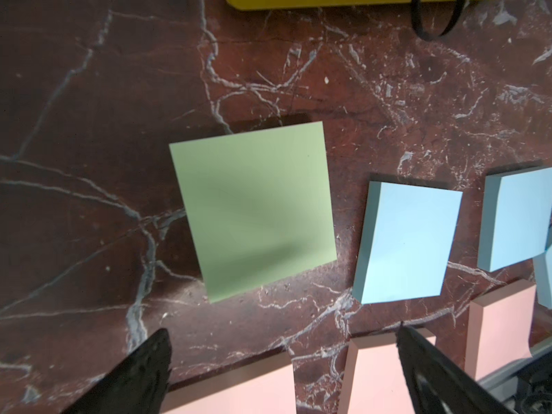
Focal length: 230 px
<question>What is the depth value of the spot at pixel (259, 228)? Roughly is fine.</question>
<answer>Around 12 cm.</answer>
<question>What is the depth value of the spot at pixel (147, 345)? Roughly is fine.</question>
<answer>Around 8 cm.</answer>
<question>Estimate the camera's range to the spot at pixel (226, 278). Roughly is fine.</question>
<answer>Around 12 cm.</answer>
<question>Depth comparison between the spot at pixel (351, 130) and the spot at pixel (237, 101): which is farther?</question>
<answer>The spot at pixel (351, 130).</answer>
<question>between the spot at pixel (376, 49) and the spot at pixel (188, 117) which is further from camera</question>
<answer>The spot at pixel (376, 49).</answer>
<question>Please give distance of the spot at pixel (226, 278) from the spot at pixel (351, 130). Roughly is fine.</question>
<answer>Around 11 cm.</answer>
